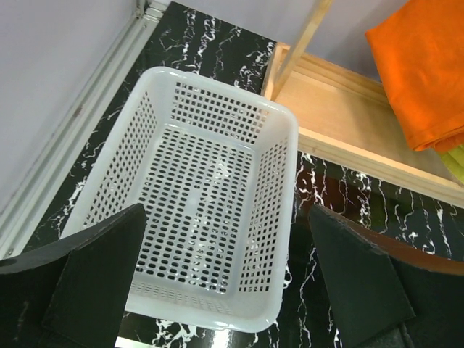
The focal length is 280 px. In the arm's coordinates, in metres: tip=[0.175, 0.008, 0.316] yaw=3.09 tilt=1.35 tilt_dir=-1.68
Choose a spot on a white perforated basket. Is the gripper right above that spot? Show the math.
White perforated basket: at (203, 315)
Spot straight below the gripper: (181, 281)
Gap right in the picture ~ 0.020 m
Gap up in the picture ~ -0.047 m
Picture right, in the arm's axes = (cos(yaw), sin(yaw)) = (cos(3.09), sin(3.09)) = (-0.999, 0.052)
Picture up, in the arm's axes = (-sin(yaw), cos(yaw)) = (-0.052, -0.999)
Move = gap right * picture right + gap up * picture up = 0.020 * (-0.999, 0.052) + (-0.047) * (-0.052, -0.999) = (-0.018, 0.048) m
Goal = tip + move = (0.175, 0.008) + (-0.018, 0.048) = (0.157, 0.056) m
Length of the move = sqrt((-0.018)**2 + 0.048**2) = 0.051 m
Lined up (within 0.02 m)? 0.051 >= 0.02, so no
